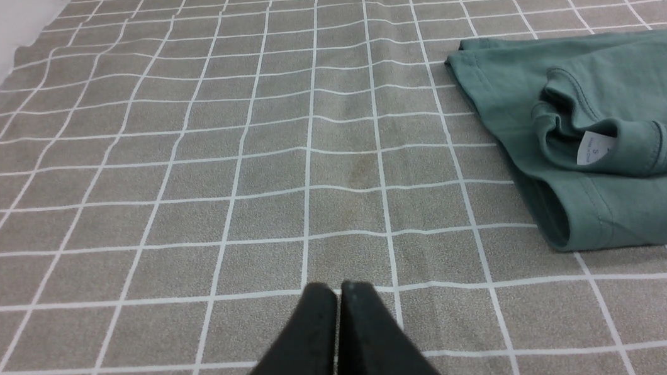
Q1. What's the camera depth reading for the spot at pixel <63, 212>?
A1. Around 353mm.

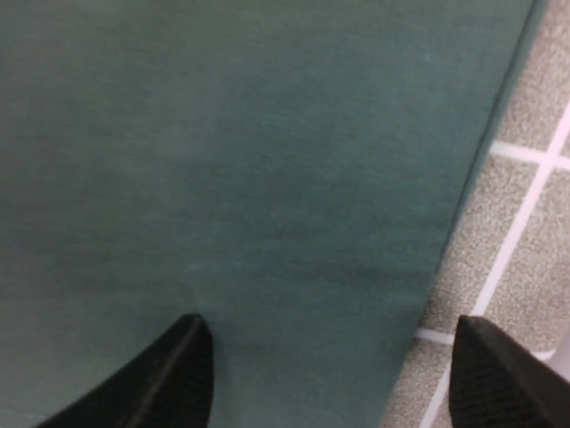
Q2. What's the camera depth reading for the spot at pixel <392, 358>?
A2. Around 125mm.

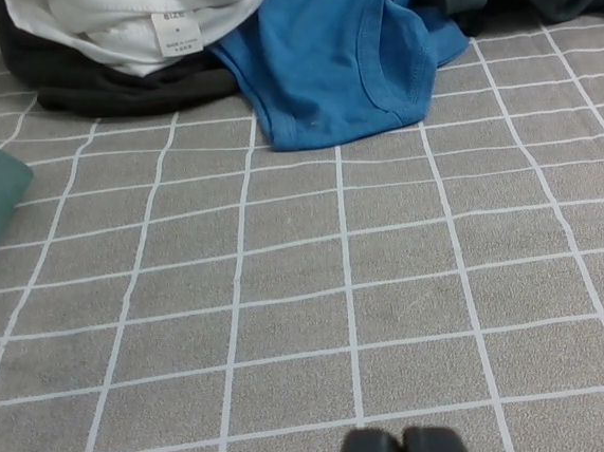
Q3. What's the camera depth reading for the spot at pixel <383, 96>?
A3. Around 543mm.

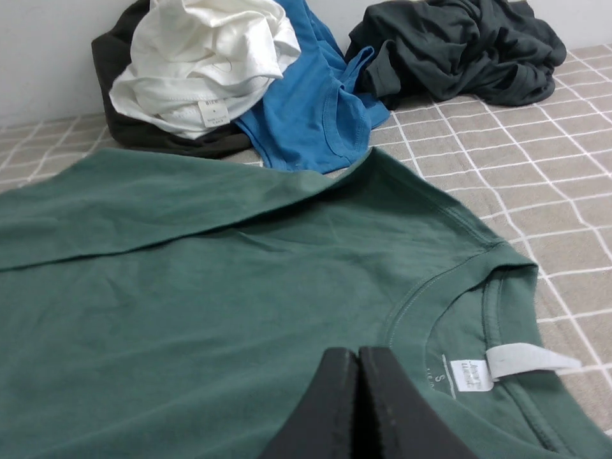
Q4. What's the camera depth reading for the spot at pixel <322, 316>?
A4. Around 356mm.

